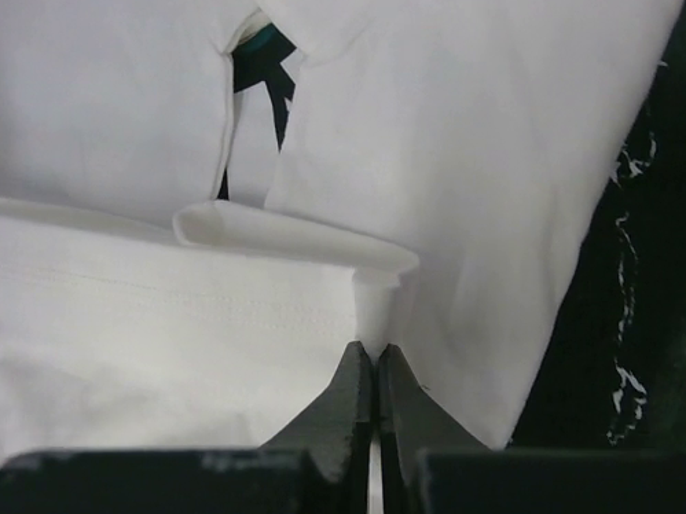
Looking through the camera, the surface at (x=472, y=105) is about 14.6 cm away.
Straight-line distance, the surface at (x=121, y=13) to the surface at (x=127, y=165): 5.4 cm.
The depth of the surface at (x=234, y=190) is 19.1 cm.
